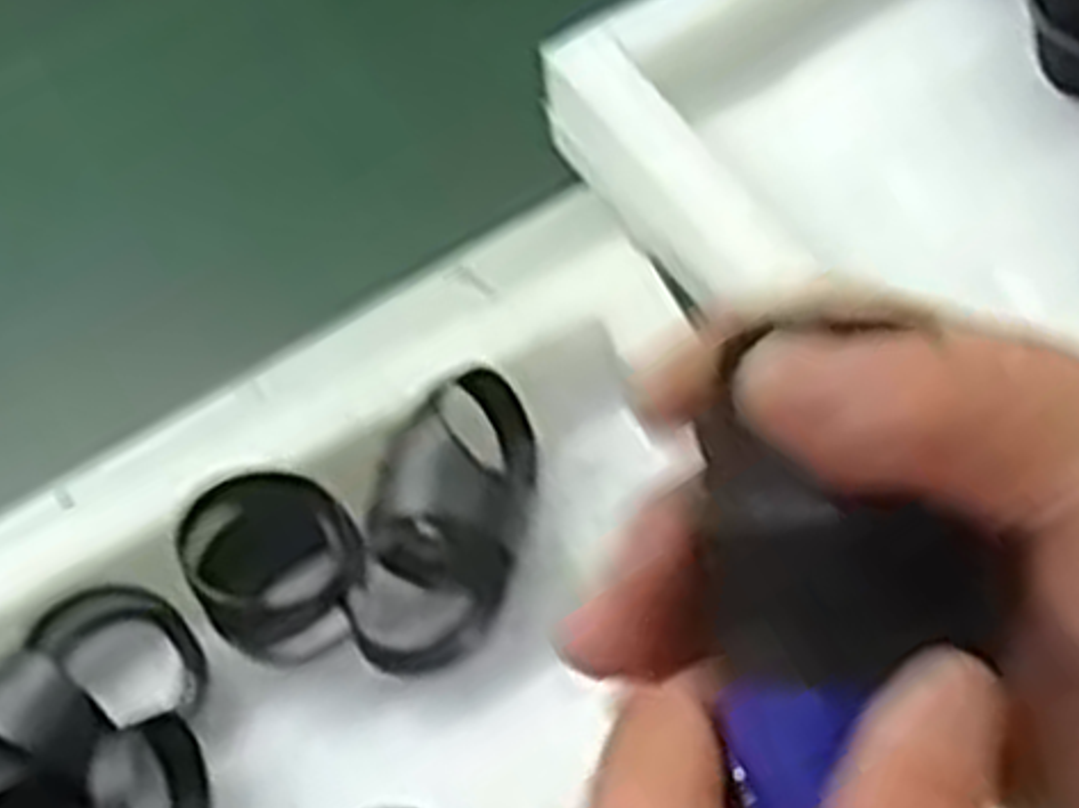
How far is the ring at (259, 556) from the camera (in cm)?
49.7
